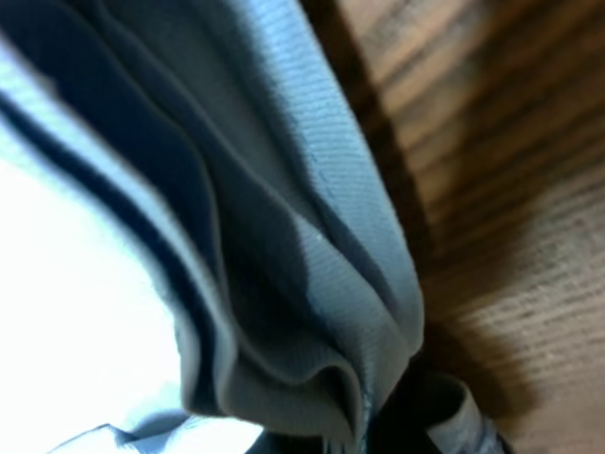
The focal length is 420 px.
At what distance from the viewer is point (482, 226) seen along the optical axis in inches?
2.43

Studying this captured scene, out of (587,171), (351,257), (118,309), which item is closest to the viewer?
(587,171)

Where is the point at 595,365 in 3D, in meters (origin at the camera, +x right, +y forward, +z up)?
(0.054, 0.072, -0.025)

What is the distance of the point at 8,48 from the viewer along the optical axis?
65mm

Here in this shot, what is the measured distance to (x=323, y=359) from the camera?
2.92 inches

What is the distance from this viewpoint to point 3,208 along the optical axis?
9.7cm

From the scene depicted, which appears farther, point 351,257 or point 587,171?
point 351,257

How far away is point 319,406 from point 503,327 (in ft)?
0.119

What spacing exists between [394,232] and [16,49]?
0.062 m

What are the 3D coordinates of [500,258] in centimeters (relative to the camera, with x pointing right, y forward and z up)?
(3.2, 6.4, -0.5)

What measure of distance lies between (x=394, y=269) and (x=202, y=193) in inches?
1.33

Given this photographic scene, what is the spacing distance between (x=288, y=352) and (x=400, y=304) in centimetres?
2.2

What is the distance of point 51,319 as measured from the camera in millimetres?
120

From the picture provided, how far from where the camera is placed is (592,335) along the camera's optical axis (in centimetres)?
6.8

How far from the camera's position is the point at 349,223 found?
0.067 m

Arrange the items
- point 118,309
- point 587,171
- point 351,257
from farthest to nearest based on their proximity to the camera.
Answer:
point 118,309 > point 351,257 > point 587,171

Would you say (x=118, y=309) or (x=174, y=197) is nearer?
(x=174, y=197)

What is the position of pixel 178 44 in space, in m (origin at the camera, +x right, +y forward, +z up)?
(-0.017, 0.059, 0.025)

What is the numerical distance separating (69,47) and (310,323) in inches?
2.23

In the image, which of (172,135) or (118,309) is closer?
(172,135)

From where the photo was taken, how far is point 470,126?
53 mm

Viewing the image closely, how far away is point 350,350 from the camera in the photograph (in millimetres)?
76

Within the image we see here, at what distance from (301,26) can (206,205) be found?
0.032m
